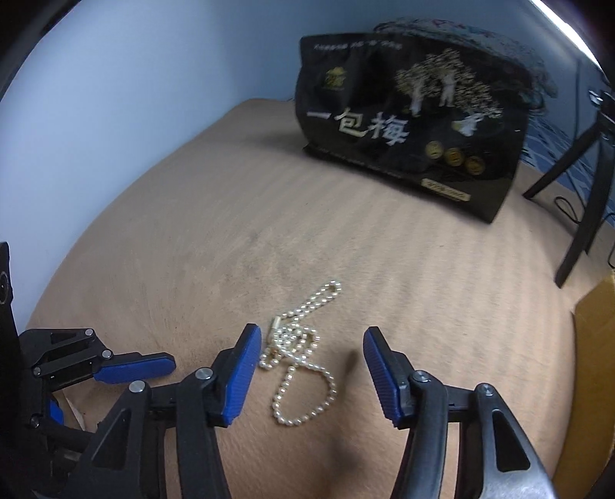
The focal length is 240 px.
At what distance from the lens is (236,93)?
1.334 feet

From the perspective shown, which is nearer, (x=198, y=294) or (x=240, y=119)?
(x=198, y=294)

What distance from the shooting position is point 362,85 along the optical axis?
0.571ft

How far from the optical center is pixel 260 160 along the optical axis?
0.893 ft

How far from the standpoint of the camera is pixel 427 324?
0.133 meters

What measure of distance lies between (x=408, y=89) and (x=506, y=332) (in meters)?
0.212

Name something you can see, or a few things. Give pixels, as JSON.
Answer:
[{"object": "bead necklace", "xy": [300, 345]}]

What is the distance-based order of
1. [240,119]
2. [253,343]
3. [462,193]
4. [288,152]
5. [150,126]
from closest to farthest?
[253,343]
[462,193]
[288,152]
[150,126]
[240,119]

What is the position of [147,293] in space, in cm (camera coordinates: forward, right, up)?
(17.5, -14.4, -2.4)

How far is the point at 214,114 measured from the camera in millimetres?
397

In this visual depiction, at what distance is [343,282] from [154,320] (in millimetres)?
151

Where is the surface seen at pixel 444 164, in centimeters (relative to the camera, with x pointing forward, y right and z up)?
(17.0, 11.9, 9.1)

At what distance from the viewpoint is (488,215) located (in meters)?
0.170

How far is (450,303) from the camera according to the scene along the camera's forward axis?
0.138 metres

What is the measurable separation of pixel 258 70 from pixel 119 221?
456mm

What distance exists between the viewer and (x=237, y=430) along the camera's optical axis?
0.109 meters

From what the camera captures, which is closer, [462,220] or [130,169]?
[462,220]

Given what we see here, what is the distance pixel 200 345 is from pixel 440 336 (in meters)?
0.157
